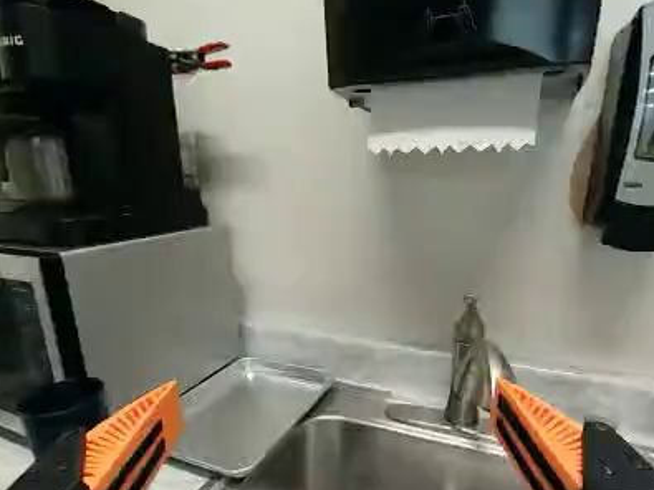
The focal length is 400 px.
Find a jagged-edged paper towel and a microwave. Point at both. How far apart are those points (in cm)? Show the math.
Jagged-edged paper towel: at (489, 111), depth ≈ 46.0 cm
Microwave: at (139, 313), depth ≈ 61.9 cm
Offset in the image plane ≈ 54.2 cm
Depth offset = 61.9 − 46.0 = 15.9 cm
Total distance = √(offset in the image plane² + depth offset²) = √(54.2² + 15.9²) = 56.5 cm
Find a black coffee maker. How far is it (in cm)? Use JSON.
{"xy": [70, 136], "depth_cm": 60.7}
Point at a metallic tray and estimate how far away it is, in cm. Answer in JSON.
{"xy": [245, 408], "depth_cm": 73.9}
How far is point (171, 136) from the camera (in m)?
0.664
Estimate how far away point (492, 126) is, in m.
0.462
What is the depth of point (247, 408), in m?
0.739
